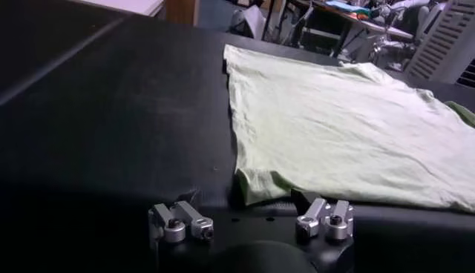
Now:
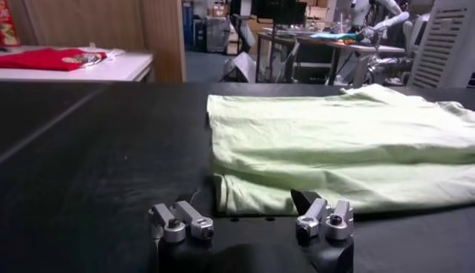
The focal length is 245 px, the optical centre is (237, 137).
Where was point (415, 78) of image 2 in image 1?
[413, 66]
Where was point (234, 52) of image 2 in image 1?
[246, 3]
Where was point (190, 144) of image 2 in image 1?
[205, 82]
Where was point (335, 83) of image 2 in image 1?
[340, 57]
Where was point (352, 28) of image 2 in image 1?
[370, 3]
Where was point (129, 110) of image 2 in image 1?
[152, 44]
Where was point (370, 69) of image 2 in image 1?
[376, 49]
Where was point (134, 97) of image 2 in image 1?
[155, 33]
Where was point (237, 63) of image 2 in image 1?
[247, 16]
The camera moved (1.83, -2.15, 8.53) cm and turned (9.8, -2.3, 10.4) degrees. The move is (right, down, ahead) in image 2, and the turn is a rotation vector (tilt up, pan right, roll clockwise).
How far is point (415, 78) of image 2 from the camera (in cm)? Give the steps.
Same point in image 1: (413, 66)
Lens distortion: small
Corrected for the turn = (413, 66) rotated by (-9.8, 2.3, -10.4) degrees = (408, 78)
Disparity in x = 408 − 415 = -7 px, too small to triangulate
Depth ≈ 144.5 cm
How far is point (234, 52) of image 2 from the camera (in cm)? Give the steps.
Same point in image 1: (246, 3)
Lens distortion: small
Corrected for the turn = (246, 3) rotated by (-9.8, 2.3, -10.4) degrees = (236, 53)
Disparity in x = 236 − 234 = 2 px, too small to triangulate
Depth ≈ 589.7 cm
